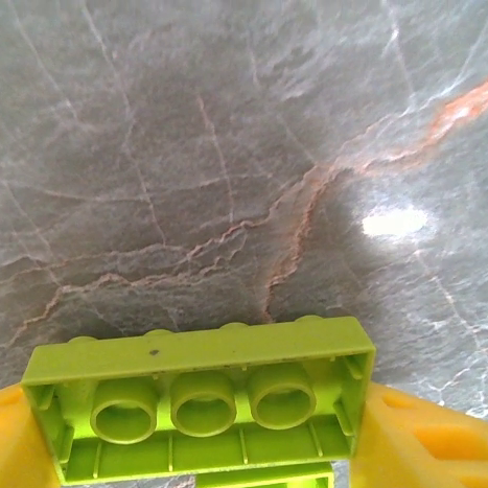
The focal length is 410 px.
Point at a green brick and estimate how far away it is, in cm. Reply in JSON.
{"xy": [236, 396], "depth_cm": 8.3}
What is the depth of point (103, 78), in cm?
6.5
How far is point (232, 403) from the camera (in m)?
0.078
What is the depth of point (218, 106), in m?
0.068
